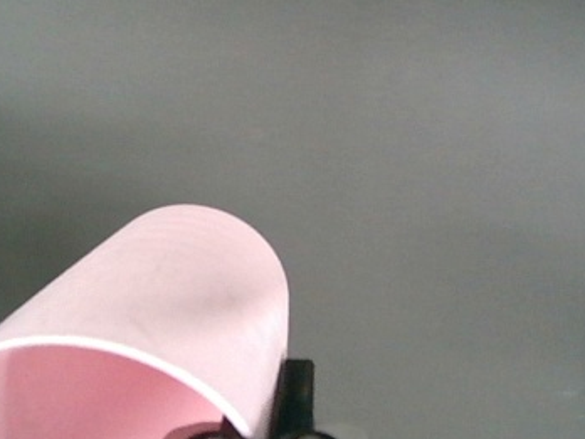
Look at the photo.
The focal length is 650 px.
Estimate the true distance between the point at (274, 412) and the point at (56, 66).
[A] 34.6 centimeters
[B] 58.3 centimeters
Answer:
[A] 34.6 centimeters
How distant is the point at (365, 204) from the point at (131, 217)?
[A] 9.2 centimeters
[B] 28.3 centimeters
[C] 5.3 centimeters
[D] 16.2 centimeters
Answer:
[D] 16.2 centimeters
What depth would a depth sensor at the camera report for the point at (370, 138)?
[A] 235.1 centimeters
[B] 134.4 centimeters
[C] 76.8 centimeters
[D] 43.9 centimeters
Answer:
[D] 43.9 centimeters
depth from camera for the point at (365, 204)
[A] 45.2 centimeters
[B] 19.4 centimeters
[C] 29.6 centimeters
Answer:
[A] 45.2 centimeters
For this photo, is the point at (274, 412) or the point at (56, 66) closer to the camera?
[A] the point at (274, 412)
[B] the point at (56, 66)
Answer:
[A] the point at (274, 412)
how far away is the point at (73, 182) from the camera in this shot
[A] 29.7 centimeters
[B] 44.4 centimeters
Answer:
[B] 44.4 centimeters
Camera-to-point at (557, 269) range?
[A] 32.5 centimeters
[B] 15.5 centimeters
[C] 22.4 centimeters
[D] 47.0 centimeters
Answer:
[D] 47.0 centimeters
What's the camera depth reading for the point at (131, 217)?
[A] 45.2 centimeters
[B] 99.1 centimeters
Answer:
[A] 45.2 centimeters
